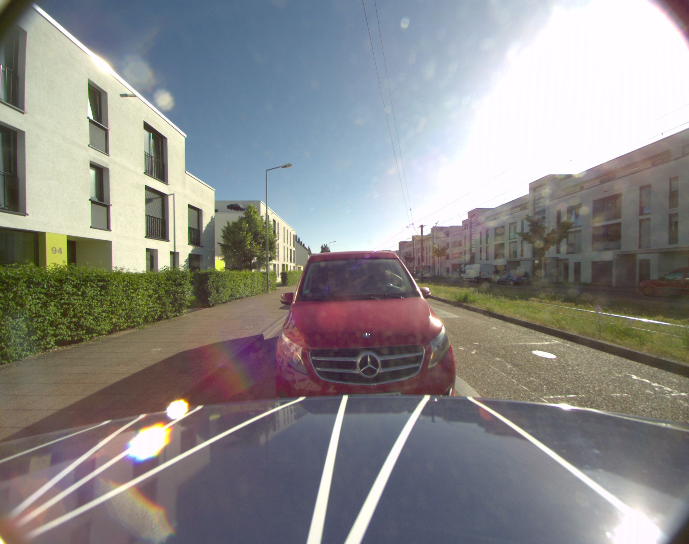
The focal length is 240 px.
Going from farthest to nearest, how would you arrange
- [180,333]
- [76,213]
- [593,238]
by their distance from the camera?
1. [593,238]
2. [76,213]
3. [180,333]

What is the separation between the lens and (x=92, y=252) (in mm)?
9178

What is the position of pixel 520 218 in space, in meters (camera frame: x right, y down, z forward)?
(24.81, -7.98, 34.47)

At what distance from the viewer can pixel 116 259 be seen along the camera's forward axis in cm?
944

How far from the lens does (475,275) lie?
31837 millimetres

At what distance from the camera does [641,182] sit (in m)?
20.6

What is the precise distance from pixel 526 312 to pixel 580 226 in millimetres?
27039

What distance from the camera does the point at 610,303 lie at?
37.9ft

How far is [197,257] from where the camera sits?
14883mm

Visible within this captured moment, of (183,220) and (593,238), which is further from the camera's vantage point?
(593,238)

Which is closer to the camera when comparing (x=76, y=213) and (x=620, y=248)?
(x=76, y=213)

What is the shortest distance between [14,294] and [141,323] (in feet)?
9.34

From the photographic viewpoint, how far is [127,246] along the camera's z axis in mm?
9942

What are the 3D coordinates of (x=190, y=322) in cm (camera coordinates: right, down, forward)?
(-483, 148, 751)

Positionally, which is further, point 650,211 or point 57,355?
point 650,211

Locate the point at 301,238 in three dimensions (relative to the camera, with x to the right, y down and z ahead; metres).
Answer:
(-13.13, -10.59, 71.56)

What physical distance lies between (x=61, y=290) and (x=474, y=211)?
52.5 m

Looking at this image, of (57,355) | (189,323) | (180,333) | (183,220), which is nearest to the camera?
(57,355)

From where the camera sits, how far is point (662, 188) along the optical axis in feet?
63.1

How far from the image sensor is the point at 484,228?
141 ft

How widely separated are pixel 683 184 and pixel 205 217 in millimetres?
34378

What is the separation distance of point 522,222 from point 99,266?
1687 inches

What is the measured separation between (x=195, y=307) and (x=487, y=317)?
36.5 ft
